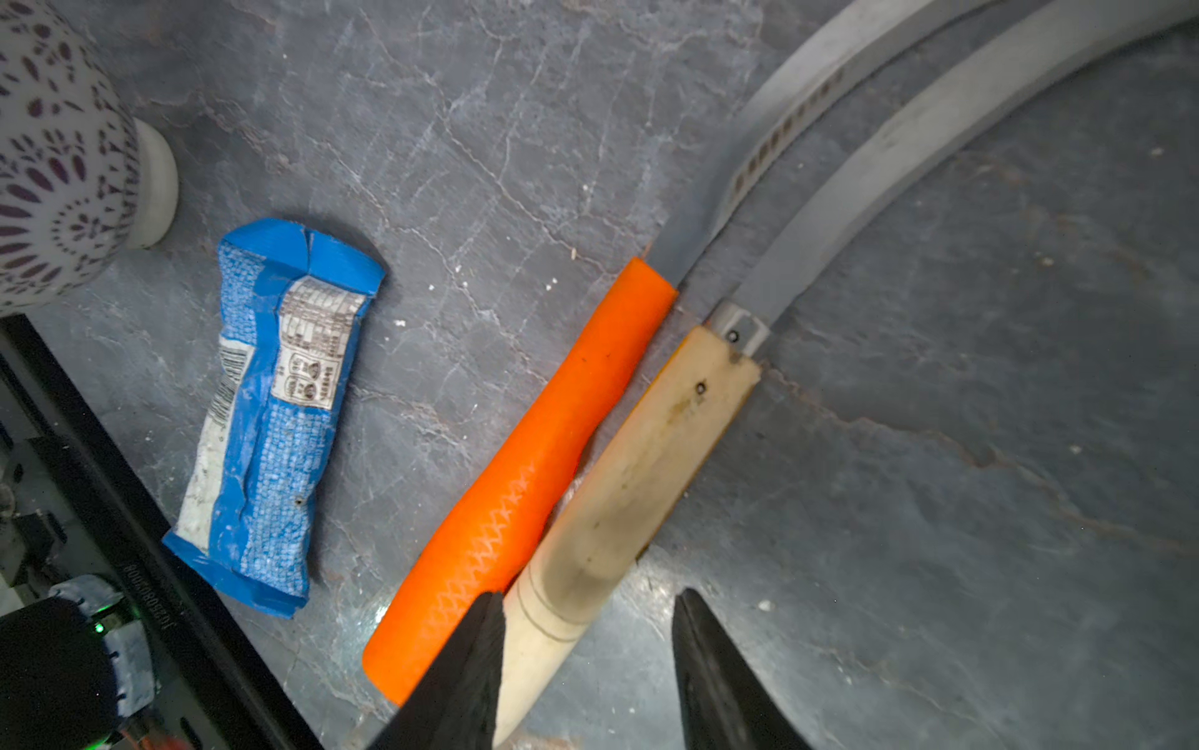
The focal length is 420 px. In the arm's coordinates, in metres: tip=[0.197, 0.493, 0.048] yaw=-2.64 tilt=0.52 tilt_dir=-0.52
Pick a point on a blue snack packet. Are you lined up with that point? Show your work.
Blue snack packet: pixel (274, 414)
Where the gripper would land: (606, 584)
Offset right in the picture ≈ -0.115 m
Offset up in the picture ≈ 0.036 m
Picture right, in the arm's axes = (cos(yaw), sin(yaw)) = (cos(-2.64), sin(-2.64)) = (-0.877, -0.481)
Picture up, in the arm's axes = (-sin(yaw), cos(yaw)) = (0.481, -0.877)
Move = offset right · picture right + offset up · picture up = -0.115 · (-0.877, -0.481) + 0.036 · (0.481, -0.877) = (0.118, 0.024) m
New position = tip + move = (0.197, 0.493) + (0.118, 0.024) = (0.315, 0.517) m
Distance to move = √(0.118² + 0.024²) = 0.120 m
Lined up (within 0.02 m)? 0.120 ≥ 0.02, so no
